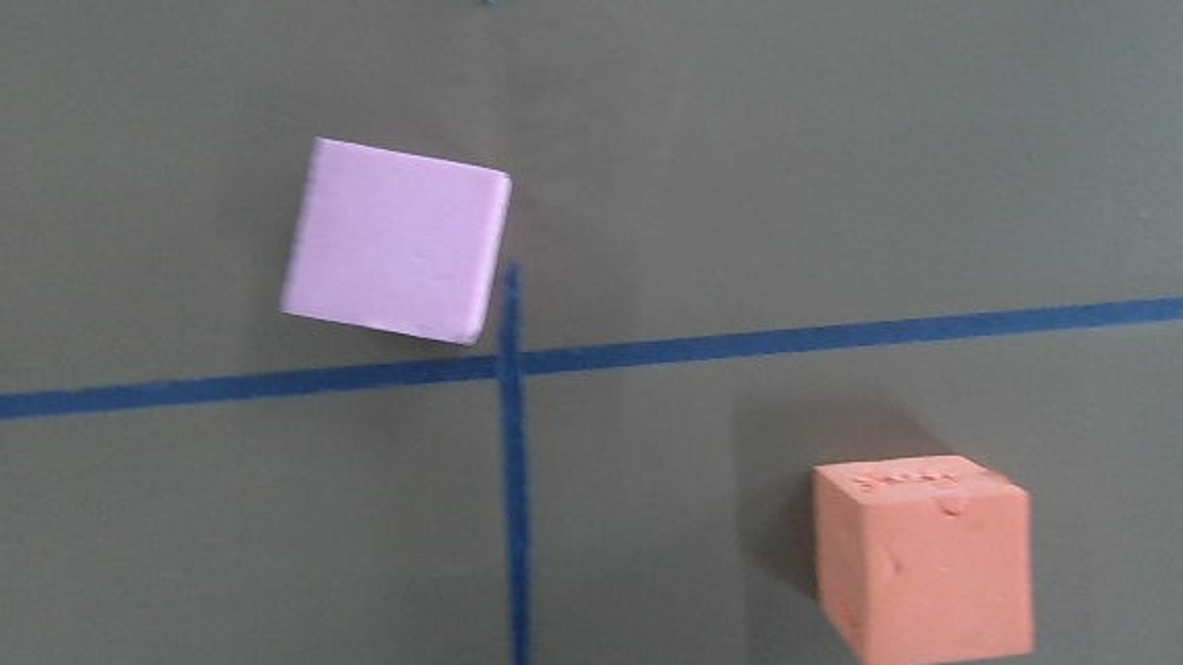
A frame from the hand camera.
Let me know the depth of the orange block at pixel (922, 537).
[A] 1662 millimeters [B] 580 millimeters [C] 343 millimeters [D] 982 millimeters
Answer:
C
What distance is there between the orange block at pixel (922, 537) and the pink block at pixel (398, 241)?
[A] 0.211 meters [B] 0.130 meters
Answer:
A
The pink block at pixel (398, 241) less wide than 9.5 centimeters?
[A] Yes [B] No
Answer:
A
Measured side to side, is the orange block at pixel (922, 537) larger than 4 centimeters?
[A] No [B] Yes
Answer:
B
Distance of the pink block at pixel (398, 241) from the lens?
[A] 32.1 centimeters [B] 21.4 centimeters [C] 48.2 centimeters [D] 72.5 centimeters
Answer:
A
